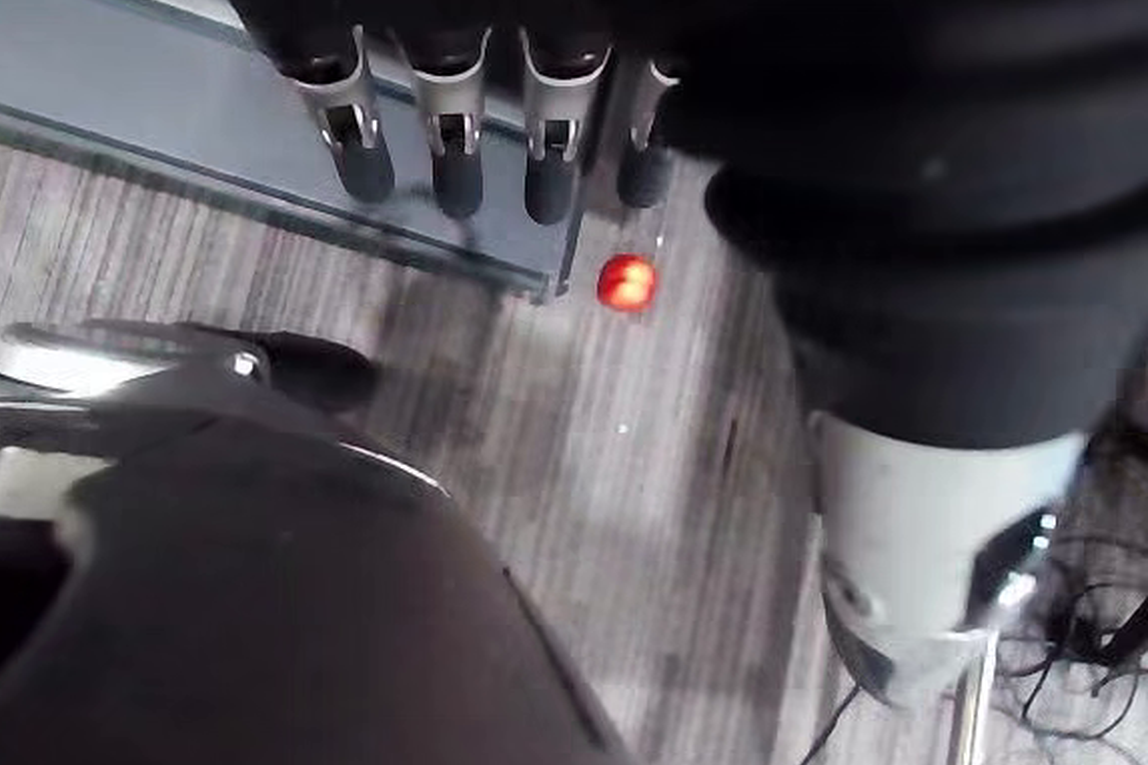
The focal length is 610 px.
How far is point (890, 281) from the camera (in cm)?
6.5
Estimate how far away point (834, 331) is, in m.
0.074
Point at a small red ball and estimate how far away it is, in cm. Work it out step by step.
Position in the image: (624, 283)
Edge pixels: (598, 282), (656, 282)
Span in pixels = 656 − 598 = 58 px
Actual span ≈ 5.2 cm
Distance from the camera = focal length × actual span ÷ span in pixels = 610 × 5.2 ÷ 58 = 54.7 cm
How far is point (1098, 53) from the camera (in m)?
0.048
